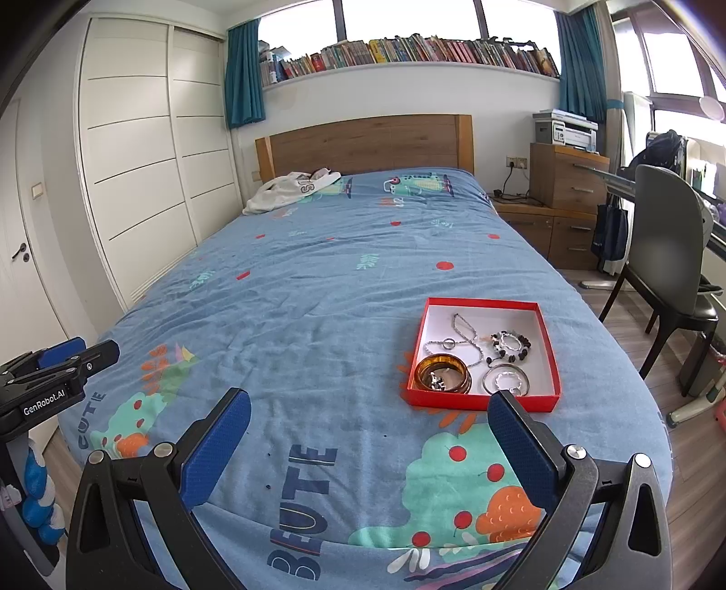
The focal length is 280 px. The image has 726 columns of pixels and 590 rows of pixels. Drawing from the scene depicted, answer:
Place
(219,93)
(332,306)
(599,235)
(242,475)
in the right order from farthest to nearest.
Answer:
(219,93) → (599,235) → (332,306) → (242,475)

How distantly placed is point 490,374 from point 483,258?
0.418m

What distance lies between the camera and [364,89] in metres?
1.502

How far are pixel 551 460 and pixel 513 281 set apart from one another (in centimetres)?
58.4

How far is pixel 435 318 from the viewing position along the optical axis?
49.1 centimetres

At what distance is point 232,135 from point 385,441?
2.400m

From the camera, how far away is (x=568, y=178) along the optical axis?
127.9 centimetres

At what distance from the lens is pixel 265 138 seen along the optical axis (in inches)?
66.89

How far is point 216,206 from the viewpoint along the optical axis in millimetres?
1718

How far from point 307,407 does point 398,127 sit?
1850 mm

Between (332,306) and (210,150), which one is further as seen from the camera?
(210,150)

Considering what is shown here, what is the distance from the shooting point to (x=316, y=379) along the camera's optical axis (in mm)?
401

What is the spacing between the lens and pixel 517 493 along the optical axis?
0.220 meters

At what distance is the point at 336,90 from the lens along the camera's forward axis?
1522 mm

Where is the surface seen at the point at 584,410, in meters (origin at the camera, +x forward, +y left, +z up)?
(0.277, -0.290, -0.136)

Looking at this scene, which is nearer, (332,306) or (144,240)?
(332,306)

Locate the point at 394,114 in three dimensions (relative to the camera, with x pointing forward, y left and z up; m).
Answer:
(1.577, -0.174, 1.342)
